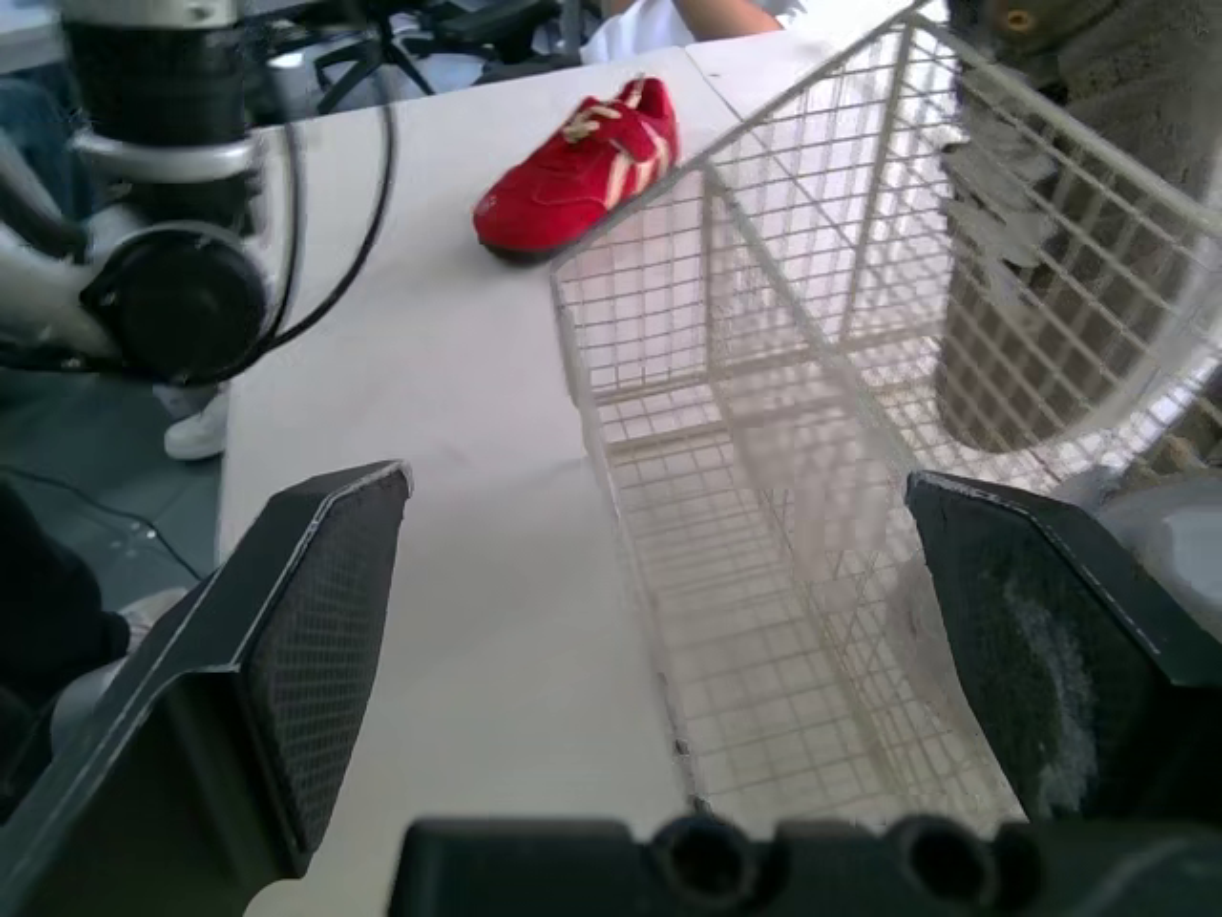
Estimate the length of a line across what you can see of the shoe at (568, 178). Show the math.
Physical span ≈ 15.5 cm
Edges: (482, 244), (670, 103)
Span in the image = √((670 - 482)² + (244 - 103)²) = 235 px
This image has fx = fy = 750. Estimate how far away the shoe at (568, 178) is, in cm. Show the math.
Depth = focal length · physical span / span in the image = 750 · 15.5 / 235 = 49.5 cm
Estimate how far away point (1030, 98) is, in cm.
20.3
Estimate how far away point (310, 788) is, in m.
0.07
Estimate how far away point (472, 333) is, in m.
0.44
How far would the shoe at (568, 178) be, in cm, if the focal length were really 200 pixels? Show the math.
Depth = focal length · physical span / span in the image = 200 · 15.5 / 235 = 13.2 cm
